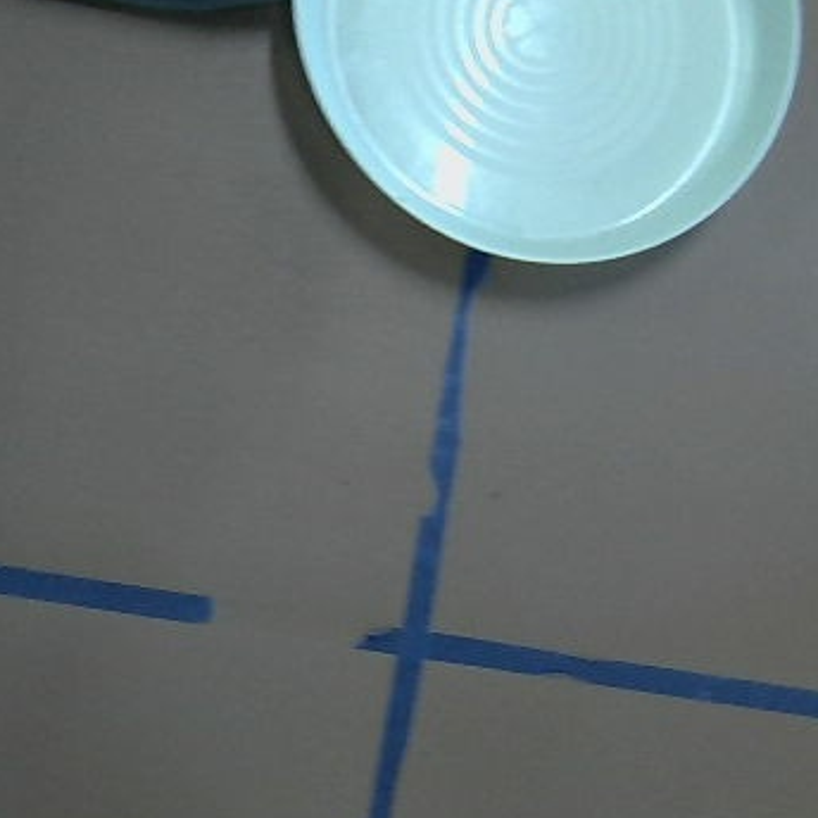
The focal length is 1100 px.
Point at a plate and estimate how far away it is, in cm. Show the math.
Pixel: (559, 98)
Edge pixels: (317, 98), (790, 98)
Size in the image = 790 - 317 = 473 px
Real size ≈ 17.8 cm
Distance = focal length * real size / size in the image = 1100 * 17.8 / 473 = 41.4 cm
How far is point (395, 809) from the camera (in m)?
0.39
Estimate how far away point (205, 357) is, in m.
0.39
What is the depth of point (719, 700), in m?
0.41
